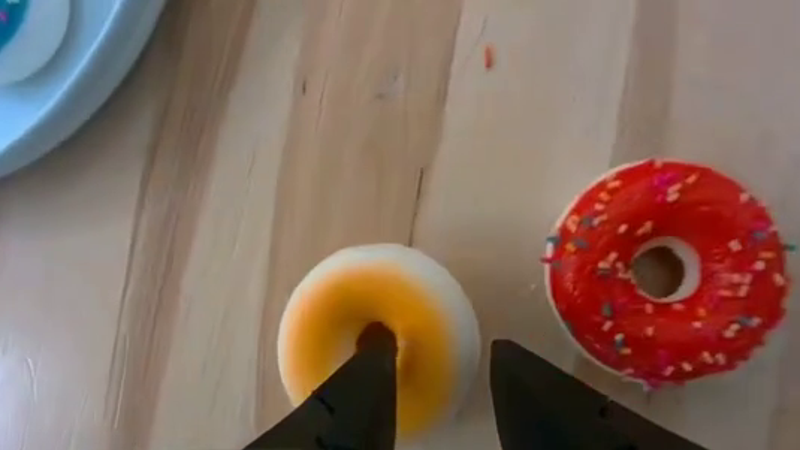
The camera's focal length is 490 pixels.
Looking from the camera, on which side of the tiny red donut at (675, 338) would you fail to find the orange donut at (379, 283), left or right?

right

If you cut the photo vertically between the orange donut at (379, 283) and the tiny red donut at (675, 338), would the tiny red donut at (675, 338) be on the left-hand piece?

no

